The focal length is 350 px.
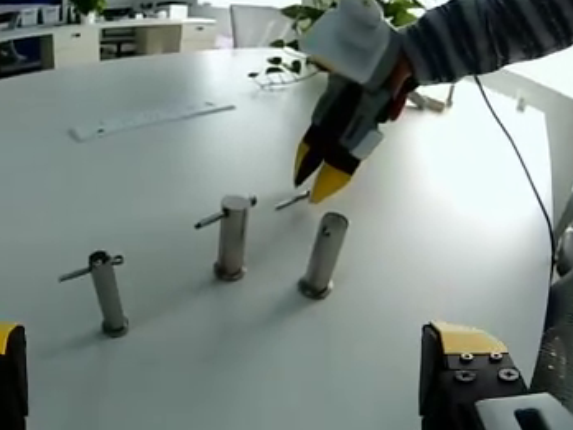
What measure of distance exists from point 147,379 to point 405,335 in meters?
0.181

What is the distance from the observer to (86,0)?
235.1cm

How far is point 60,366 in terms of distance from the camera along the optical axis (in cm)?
16.7

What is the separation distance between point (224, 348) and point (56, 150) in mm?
361

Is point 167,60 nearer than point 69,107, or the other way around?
point 69,107

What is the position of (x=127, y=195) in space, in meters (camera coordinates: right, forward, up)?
(-0.162, 0.332, 0.019)

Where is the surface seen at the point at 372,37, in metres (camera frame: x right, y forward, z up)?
(0.074, 0.244, 0.135)

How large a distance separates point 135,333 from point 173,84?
0.655 m

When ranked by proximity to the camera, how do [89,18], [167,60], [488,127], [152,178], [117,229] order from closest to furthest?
[117,229] < [152,178] < [488,127] < [167,60] < [89,18]

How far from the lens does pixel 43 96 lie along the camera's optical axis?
0.569 metres

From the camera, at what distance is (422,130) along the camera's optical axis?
677 mm

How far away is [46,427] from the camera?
13.2 cm

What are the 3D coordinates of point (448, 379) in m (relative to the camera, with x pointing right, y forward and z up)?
(0.046, 0.080, -0.045)

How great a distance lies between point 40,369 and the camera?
15.9 cm

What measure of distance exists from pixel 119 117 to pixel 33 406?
1.576 feet

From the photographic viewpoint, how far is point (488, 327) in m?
0.255

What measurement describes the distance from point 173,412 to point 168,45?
3500mm

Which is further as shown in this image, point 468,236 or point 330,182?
point 468,236

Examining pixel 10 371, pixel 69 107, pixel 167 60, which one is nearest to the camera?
pixel 10 371

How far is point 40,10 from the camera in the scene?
10.758 ft

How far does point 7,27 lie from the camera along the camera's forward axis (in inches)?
117.79

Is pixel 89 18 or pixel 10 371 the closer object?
pixel 10 371

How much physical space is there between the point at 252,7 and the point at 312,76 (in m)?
0.980
